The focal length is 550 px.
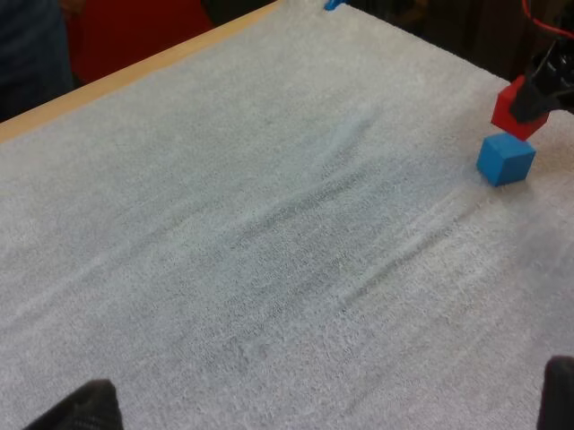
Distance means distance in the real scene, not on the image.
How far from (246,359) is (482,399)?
191mm

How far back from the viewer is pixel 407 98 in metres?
0.70

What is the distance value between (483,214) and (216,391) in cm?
32.0

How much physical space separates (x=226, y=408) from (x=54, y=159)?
37.7 centimetres

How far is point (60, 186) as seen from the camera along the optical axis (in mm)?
606

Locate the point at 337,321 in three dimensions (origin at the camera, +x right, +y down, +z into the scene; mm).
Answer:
(35, 85, 481)

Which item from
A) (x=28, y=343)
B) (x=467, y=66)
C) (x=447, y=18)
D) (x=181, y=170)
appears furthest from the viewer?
(x=447, y=18)

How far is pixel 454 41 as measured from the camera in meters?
1.87

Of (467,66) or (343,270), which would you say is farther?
(467,66)

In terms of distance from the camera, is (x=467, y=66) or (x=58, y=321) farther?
(x=467, y=66)

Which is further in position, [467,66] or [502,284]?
[467,66]

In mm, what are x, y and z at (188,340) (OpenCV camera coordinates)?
(-94, 100, 471)

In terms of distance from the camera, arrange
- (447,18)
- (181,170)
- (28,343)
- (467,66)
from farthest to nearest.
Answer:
(447,18) → (467,66) → (181,170) → (28,343)

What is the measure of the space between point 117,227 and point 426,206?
321 millimetres

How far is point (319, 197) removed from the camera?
586 mm

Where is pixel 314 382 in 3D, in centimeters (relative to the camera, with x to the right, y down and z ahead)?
(1.3, 12.8, 44.1)

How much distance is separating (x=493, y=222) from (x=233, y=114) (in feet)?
1.11

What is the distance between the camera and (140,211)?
1.898 feet

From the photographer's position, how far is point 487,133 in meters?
0.65

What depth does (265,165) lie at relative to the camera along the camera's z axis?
24.53 inches

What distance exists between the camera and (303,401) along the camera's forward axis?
43.1 centimetres

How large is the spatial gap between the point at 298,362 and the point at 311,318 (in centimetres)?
4.4

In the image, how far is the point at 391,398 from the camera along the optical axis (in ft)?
1.42
